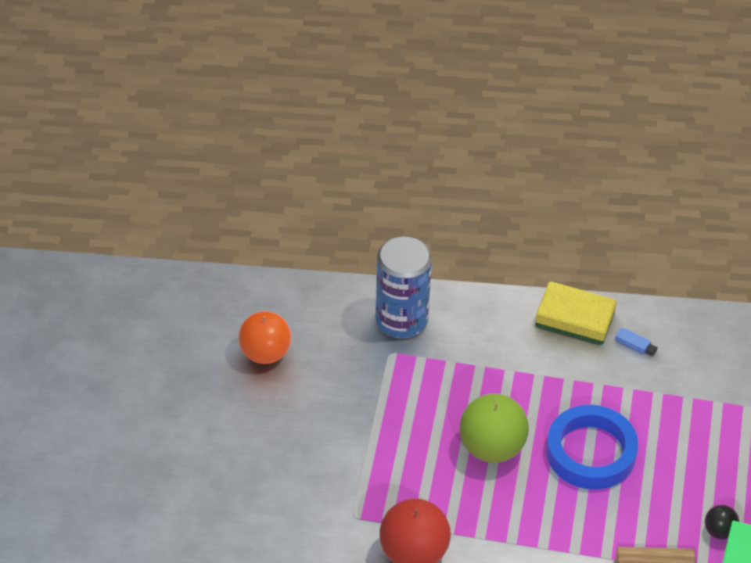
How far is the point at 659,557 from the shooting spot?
250.4cm

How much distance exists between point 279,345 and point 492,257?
130.9cm

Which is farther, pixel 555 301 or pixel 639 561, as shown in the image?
pixel 555 301

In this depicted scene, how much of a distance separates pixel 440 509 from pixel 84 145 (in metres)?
1.781

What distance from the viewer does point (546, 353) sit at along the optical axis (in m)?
2.725

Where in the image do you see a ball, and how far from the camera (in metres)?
(720,521), 2.522 metres

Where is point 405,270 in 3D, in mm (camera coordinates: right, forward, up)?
(36, 2647, 13)

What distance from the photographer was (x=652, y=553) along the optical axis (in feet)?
8.227

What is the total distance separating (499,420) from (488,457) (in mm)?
48

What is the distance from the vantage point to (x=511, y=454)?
8.466 ft

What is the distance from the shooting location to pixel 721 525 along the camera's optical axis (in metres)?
2.522

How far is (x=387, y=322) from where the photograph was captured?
8.913 feet

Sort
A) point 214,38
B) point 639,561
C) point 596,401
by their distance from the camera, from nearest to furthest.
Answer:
point 639,561 < point 596,401 < point 214,38

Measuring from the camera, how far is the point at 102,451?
2.615 m

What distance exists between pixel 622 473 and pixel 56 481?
2.164ft

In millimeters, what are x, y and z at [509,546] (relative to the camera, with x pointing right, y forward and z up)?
(154, 2539, -303)

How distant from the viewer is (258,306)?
2766 mm
